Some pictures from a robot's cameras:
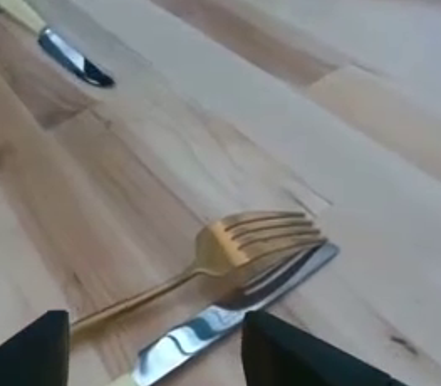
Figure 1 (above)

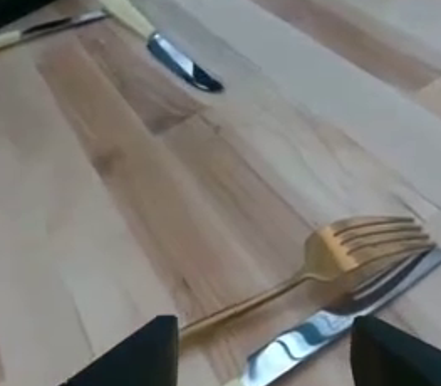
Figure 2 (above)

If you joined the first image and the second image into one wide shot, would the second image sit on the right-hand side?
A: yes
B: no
B
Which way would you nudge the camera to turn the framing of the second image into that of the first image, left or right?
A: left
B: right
B
